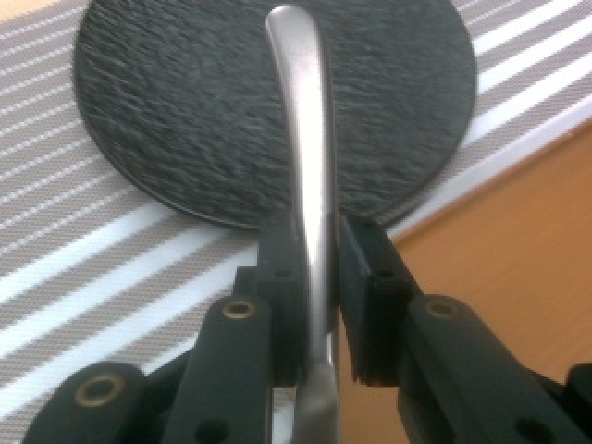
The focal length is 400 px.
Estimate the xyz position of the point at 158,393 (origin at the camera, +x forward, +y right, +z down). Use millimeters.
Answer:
(62, -22, 27)

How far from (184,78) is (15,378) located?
0.159 meters

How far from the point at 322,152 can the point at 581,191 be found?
188 mm

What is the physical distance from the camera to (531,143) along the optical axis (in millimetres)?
227

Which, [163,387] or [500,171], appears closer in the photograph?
[163,387]

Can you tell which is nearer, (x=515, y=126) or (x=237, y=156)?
(x=237, y=156)

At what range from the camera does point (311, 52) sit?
101mm

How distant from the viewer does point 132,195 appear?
194 millimetres

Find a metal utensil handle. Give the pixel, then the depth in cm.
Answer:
[306, 139], 9.6 cm

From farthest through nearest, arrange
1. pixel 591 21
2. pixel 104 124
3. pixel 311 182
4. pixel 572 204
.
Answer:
pixel 591 21, pixel 572 204, pixel 104 124, pixel 311 182

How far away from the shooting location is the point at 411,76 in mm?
219

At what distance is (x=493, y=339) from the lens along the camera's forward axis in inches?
2.53

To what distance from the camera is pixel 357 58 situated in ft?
0.732

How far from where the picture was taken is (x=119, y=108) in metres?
0.192

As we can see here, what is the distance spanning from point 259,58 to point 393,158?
8.9 cm

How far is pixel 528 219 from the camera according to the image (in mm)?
207

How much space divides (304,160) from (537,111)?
20.3 cm

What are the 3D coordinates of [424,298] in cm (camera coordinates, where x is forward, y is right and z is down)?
(7.5, 2.4, 1.4)
